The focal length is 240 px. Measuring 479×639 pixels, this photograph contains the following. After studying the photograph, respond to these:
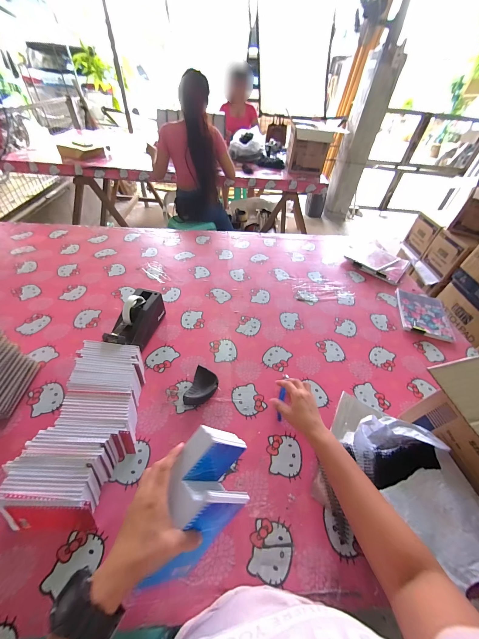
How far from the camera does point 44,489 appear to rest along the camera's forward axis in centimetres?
39.1

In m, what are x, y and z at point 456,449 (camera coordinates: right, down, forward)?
(0.402, 0.241, 0.443)

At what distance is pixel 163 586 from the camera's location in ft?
1.233

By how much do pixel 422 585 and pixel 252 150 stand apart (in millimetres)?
2381

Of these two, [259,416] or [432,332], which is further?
[432,332]

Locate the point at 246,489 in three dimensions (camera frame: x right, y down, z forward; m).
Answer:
(0.015, 0.333, 0.467)

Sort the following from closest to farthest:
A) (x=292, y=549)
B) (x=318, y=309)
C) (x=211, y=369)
(x=292, y=549) < (x=211, y=369) < (x=318, y=309)

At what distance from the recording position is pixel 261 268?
98.6cm

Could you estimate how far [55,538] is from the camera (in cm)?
40.6

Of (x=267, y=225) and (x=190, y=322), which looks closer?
(x=190, y=322)

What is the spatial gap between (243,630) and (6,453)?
1.760ft

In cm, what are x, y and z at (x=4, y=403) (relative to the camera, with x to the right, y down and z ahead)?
(-50.4, 18.0, 51.2)

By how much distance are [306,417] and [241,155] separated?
219.8cm

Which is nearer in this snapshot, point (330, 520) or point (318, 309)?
point (330, 520)

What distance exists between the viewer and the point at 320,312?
82.0 cm

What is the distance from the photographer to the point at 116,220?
222.7 centimetres

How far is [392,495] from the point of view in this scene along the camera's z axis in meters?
0.418

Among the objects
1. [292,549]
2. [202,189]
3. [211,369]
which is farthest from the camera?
[202,189]

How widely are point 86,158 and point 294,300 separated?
79.94 inches

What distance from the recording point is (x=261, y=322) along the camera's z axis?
77.4 cm

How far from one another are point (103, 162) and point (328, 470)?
2498mm

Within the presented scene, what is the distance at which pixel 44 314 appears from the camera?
737 mm

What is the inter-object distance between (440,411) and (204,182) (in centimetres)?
173.3
